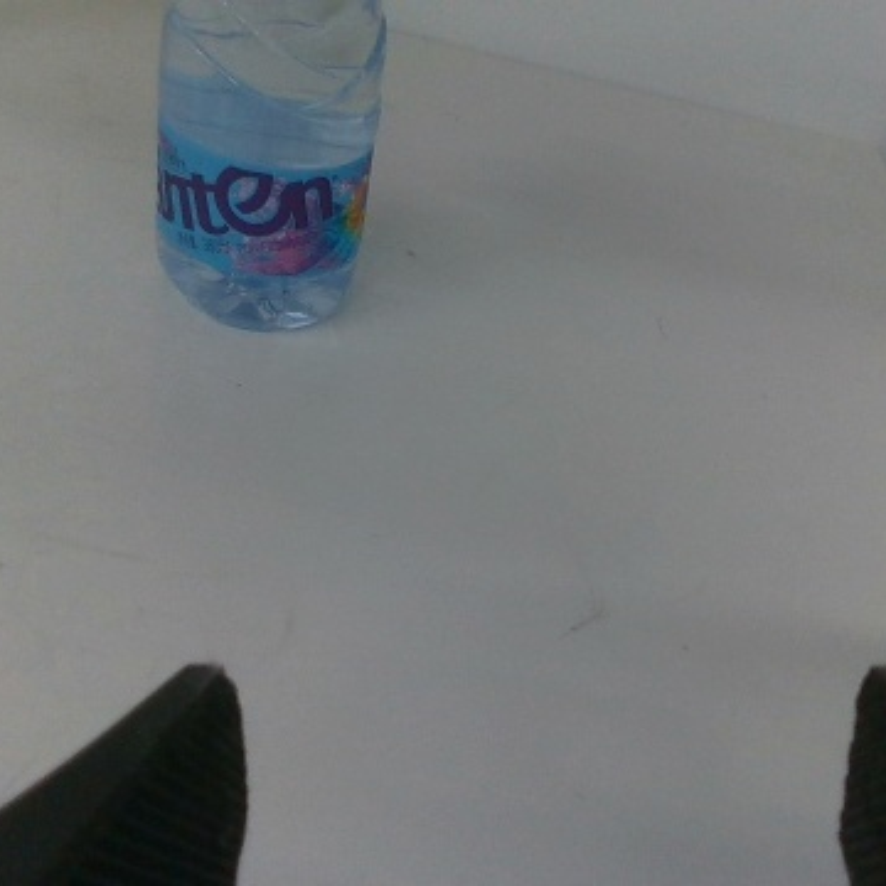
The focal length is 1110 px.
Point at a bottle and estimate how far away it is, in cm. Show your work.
Position in the image: (274, 62)
Endpoints: (158, 160), (369, 166)
Size in pixels = sqrt((369 - 158)^2 + (166 - 160)^2) = 211 px
True size: about 6.4 cm
Distance = focal length * true size / size in pixels = 1110 * 6.4 / 211 = 33.7 cm
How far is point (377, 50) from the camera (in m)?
0.34
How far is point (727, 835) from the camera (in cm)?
26.5
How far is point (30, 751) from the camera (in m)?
0.24
